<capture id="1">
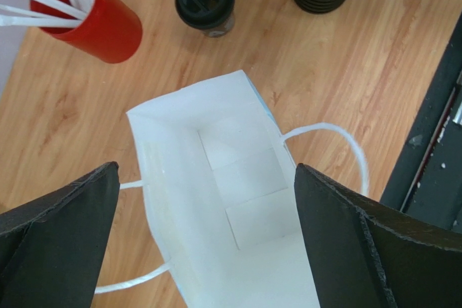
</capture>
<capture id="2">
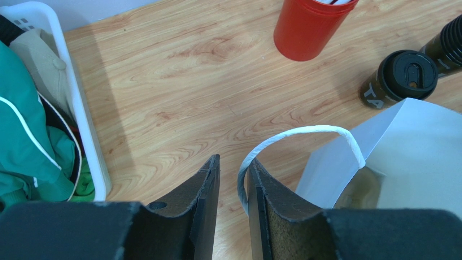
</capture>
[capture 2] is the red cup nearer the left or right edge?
right
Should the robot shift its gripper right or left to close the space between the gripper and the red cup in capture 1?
left
